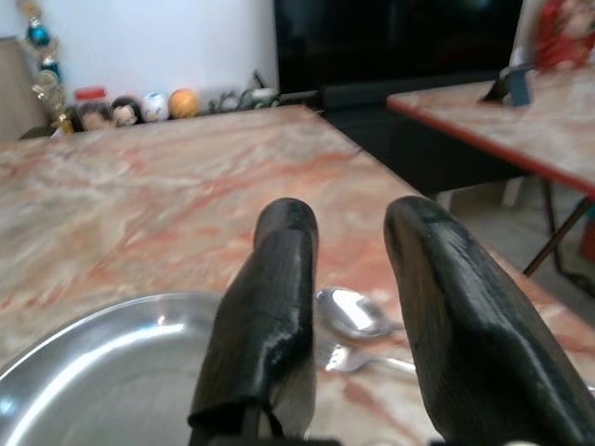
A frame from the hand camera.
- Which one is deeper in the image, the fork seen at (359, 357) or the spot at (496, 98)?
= spot at (496, 98)
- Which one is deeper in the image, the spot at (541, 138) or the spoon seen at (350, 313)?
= spot at (541, 138)
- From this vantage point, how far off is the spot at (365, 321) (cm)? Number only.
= 27
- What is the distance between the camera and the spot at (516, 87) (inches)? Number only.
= 31
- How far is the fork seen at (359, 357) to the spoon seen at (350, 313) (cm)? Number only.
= 3
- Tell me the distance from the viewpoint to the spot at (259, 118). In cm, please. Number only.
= 85
